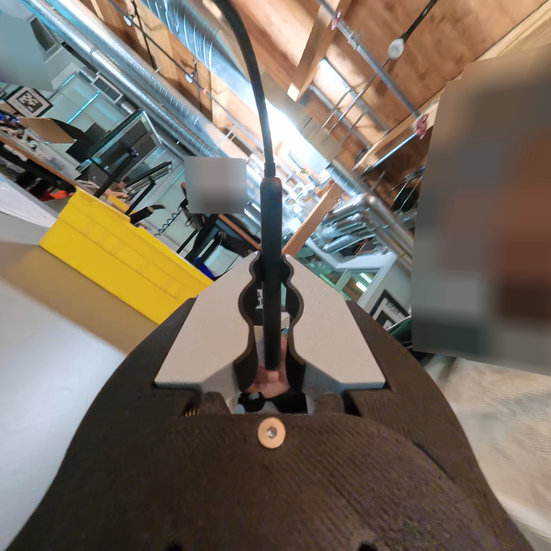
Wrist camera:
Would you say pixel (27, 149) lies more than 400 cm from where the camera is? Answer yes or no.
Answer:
no
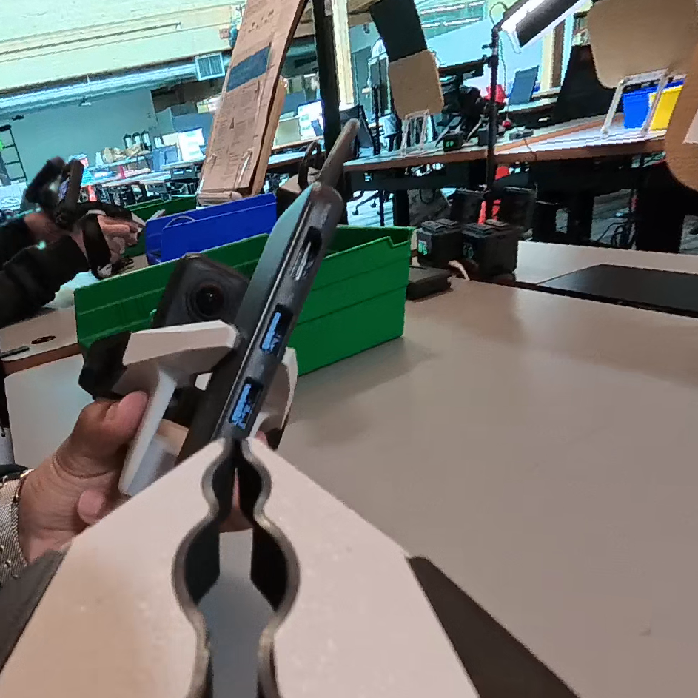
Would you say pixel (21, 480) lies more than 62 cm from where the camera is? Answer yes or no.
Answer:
no
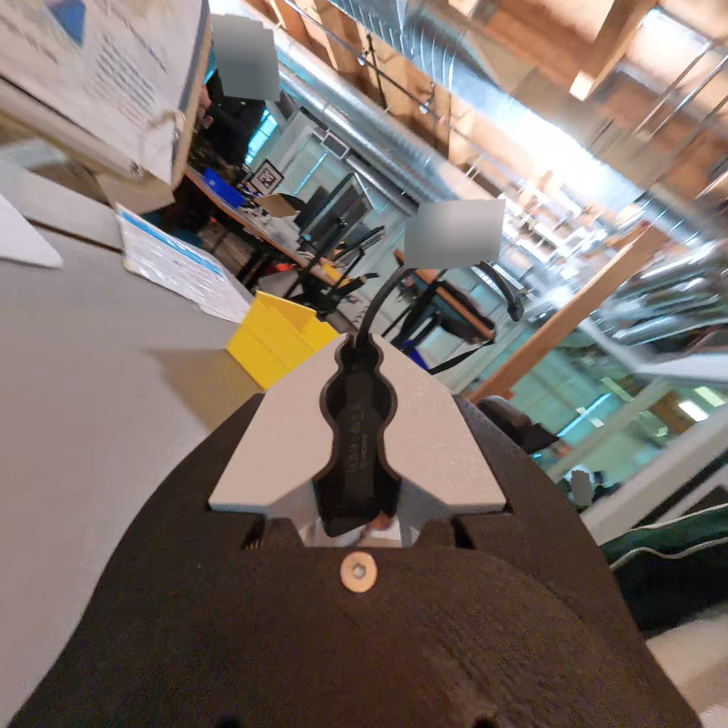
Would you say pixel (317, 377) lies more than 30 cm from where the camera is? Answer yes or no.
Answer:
no
